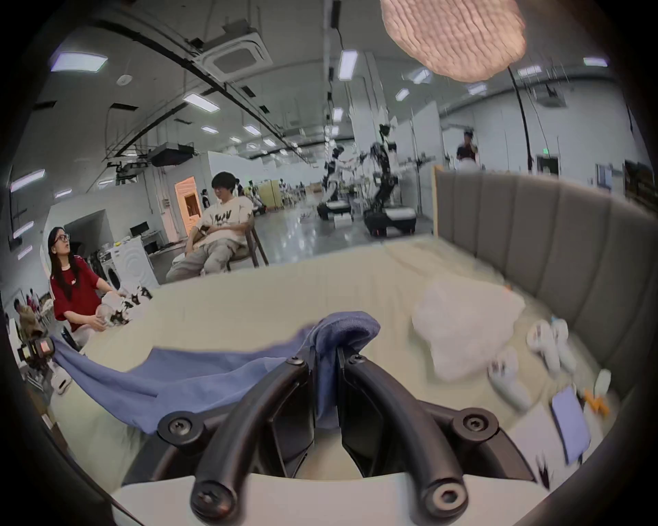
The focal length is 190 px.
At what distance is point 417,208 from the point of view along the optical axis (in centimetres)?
323.0

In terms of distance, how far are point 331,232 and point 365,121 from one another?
4.173 meters

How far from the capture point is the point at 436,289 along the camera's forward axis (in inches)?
16.08

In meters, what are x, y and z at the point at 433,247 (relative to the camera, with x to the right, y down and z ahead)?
(0.465, -0.071, 0.796)

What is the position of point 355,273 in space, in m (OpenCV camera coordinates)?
(0.097, 0.036, 0.730)

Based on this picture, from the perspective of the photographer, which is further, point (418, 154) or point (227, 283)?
point (418, 154)

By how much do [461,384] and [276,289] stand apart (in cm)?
64.4

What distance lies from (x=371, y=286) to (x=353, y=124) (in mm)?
6041

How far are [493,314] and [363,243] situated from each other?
2.192 m

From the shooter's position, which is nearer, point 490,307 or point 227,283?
point 490,307

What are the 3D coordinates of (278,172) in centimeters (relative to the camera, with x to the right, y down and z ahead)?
(-190.7, -342.0, 668.1)

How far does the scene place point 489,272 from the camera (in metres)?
0.525

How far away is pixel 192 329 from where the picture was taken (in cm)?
53.7

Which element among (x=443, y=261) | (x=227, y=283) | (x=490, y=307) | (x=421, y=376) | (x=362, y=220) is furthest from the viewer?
(x=362, y=220)

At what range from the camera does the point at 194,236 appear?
139.0cm

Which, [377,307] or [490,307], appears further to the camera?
[377,307]

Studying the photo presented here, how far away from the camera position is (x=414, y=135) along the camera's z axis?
2547mm

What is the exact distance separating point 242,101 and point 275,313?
6.803 meters

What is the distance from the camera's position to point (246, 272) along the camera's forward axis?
92.7cm

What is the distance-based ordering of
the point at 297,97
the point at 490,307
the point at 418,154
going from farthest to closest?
1. the point at 297,97
2. the point at 418,154
3. the point at 490,307

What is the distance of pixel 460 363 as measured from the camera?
0.282 m

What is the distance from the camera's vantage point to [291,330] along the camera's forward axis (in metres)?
0.493

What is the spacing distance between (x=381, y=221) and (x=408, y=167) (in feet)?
2.548
